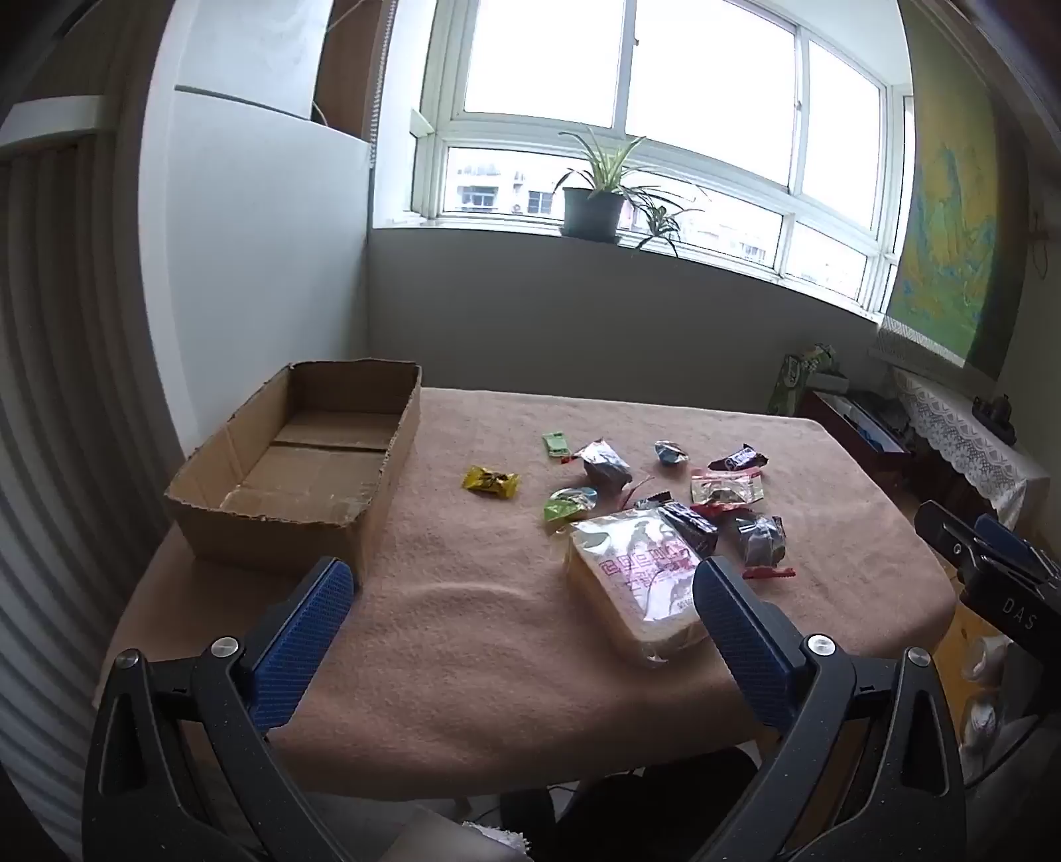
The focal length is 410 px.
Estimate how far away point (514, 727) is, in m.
0.184
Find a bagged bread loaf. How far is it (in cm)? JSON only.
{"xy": [631, 563], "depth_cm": 24.6}
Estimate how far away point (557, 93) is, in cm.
116.8
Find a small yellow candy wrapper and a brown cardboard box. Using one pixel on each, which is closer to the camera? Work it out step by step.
Small yellow candy wrapper: pixel (481, 480), depth ≈ 36.4 cm
Brown cardboard box: pixel (292, 483), depth ≈ 33.0 cm
Comparison: 33.0 < 36.4
Closer: brown cardboard box
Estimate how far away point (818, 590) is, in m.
0.270
